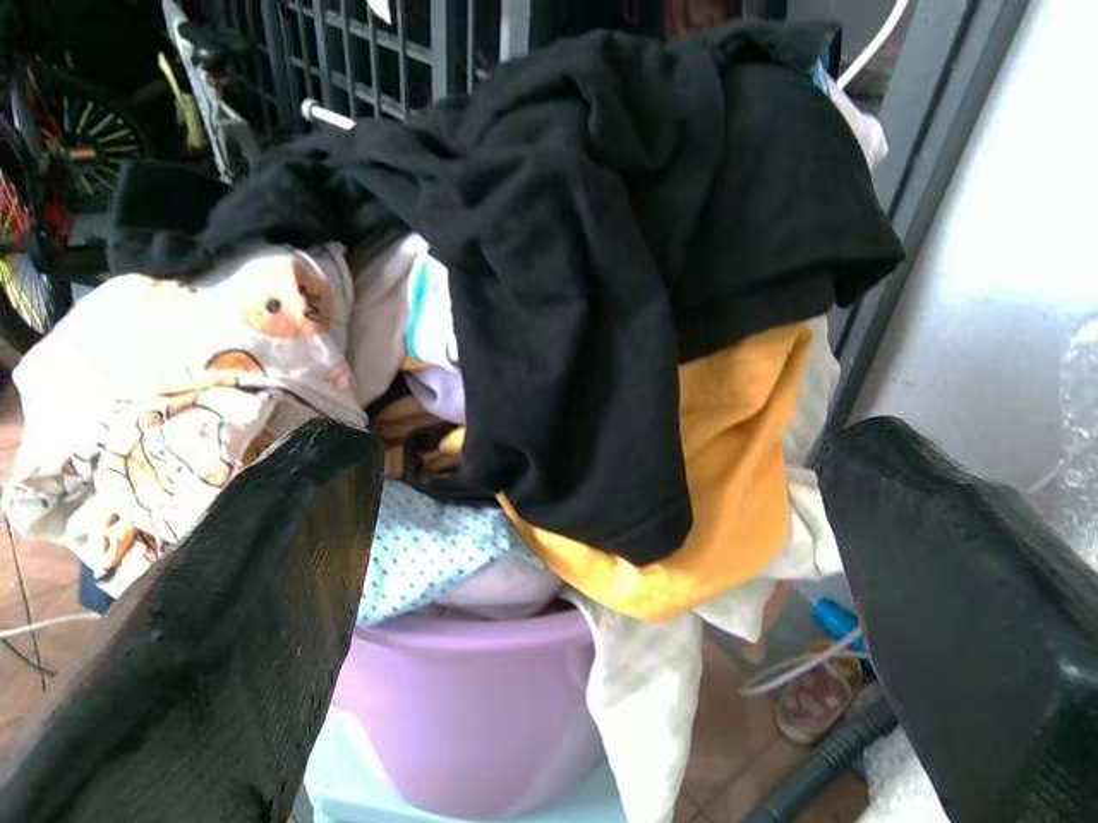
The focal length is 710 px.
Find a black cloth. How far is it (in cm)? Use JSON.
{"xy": [635, 204], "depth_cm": 28.4}
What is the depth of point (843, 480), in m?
0.097
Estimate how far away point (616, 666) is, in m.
0.365
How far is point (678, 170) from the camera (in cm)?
29.1
